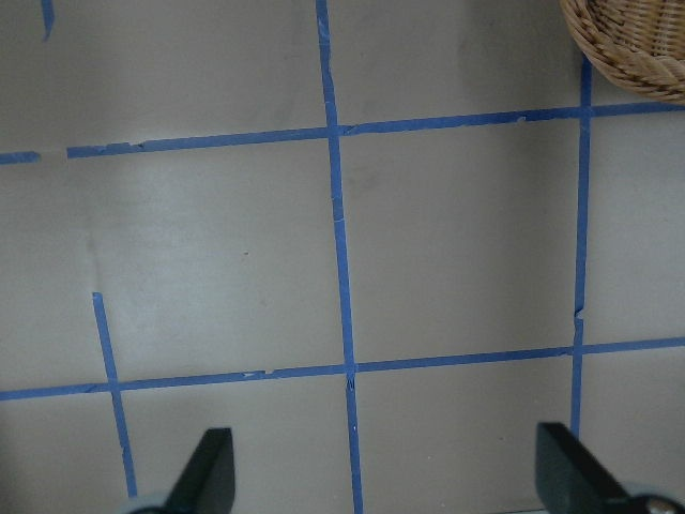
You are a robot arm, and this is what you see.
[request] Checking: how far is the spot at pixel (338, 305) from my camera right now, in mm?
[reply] About 503 mm.
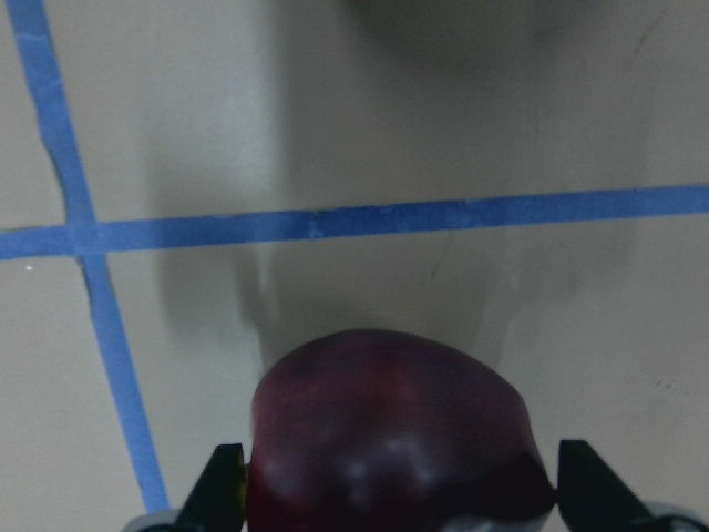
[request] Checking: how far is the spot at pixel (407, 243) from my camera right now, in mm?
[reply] About 166 mm.
